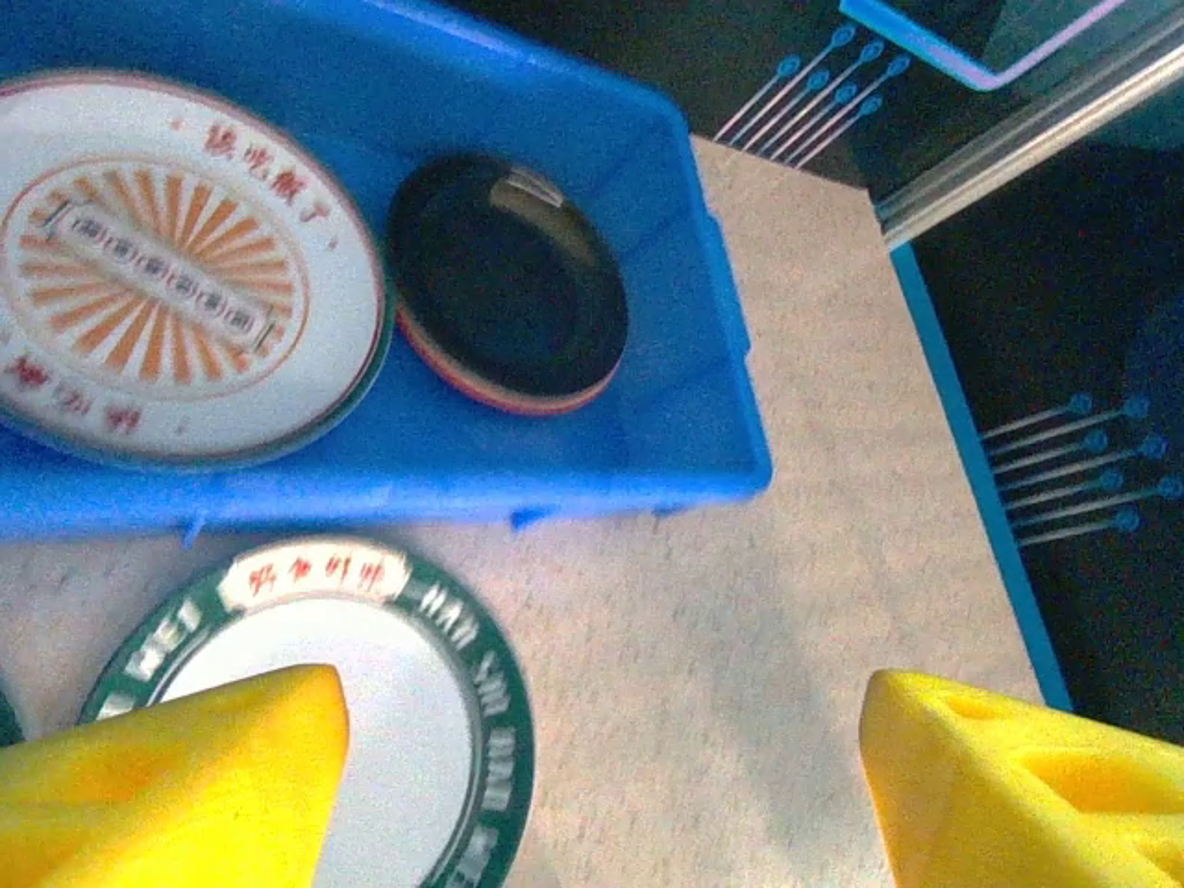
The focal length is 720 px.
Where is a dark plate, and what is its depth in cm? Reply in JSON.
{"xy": [507, 278], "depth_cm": 40.2}
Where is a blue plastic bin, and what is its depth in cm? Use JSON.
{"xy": [724, 409], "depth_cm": 37.8}
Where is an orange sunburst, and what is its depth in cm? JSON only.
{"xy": [158, 285], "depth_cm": 29.6}
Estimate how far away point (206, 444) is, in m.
0.28
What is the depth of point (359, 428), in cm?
34.5
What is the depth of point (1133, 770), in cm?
6.7
